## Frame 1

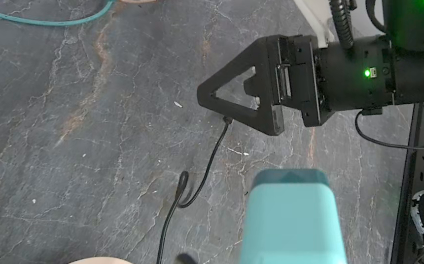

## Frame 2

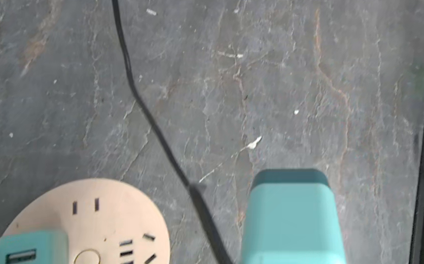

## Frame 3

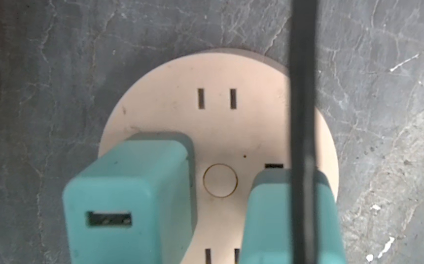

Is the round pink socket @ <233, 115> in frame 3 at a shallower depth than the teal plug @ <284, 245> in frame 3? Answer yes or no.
No
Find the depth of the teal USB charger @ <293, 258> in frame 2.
Around 7.4 centimetres
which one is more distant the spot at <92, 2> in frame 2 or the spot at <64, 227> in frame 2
The spot at <92, 2> in frame 2
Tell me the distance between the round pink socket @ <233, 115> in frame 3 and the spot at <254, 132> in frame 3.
Around 1.0 centimetres
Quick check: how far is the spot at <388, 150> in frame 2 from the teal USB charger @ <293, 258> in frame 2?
Around 30.7 centimetres
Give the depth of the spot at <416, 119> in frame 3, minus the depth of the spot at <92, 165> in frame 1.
-17.9 centimetres
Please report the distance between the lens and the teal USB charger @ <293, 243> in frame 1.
Around 7.6 centimetres
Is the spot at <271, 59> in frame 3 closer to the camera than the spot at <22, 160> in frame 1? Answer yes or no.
Yes
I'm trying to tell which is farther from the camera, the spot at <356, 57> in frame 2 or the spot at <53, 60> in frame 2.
The spot at <356, 57> in frame 2
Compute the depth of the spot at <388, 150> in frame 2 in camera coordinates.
Around 32.8 centimetres
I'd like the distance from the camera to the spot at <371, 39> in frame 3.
Around 14.0 centimetres
